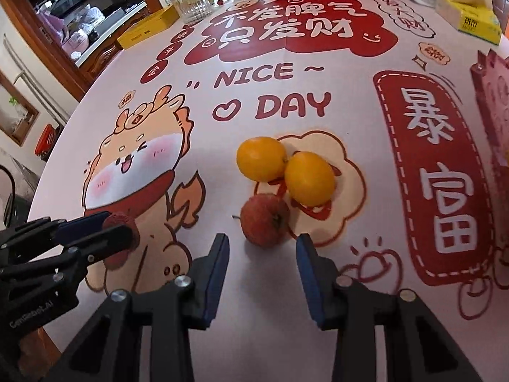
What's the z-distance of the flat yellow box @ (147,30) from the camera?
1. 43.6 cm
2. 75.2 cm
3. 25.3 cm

1.

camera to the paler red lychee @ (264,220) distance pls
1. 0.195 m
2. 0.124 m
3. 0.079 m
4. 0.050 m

2.

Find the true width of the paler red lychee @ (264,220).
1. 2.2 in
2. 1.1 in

2.

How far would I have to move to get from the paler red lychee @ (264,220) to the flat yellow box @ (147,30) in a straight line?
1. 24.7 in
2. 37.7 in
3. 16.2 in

1.

